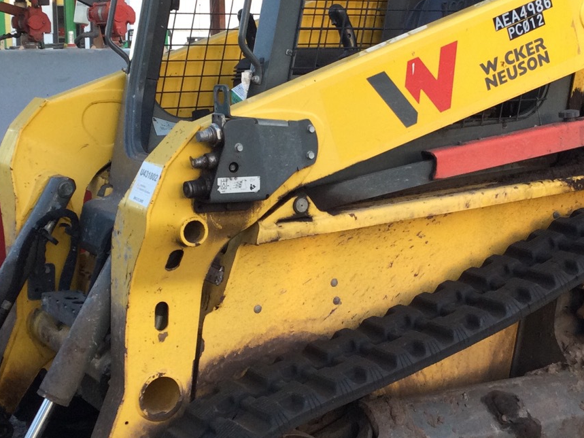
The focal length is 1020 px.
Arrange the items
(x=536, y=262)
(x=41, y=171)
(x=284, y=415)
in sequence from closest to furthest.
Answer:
1. (x=284, y=415)
2. (x=536, y=262)
3. (x=41, y=171)

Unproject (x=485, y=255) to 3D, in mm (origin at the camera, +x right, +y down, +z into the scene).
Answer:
(665, 125, 3465)

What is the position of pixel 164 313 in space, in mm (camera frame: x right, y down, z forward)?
(-354, 263, 2920)

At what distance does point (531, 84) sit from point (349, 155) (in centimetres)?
72

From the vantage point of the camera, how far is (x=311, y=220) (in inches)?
118

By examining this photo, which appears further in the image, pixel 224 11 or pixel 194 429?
pixel 224 11

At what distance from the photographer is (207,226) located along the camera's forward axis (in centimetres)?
282

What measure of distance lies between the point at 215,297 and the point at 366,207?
535 millimetres

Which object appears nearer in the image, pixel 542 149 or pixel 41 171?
pixel 542 149

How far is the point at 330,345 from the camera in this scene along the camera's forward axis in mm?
3113

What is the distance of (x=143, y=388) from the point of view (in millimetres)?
2935

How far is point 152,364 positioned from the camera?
9.60ft

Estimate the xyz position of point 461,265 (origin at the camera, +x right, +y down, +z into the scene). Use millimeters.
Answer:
(574, 157, 3428)

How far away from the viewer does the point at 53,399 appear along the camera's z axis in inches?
120

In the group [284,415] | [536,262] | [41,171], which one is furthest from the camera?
[41,171]

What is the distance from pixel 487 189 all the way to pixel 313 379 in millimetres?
877

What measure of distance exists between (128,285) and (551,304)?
1473mm

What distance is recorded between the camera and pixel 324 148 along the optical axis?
294cm

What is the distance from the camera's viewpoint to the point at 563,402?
10.8 feet

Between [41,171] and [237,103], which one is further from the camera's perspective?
[41,171]

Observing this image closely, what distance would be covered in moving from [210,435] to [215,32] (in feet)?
6.05

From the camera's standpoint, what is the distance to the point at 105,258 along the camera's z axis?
11.7ft

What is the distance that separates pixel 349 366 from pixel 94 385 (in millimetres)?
979
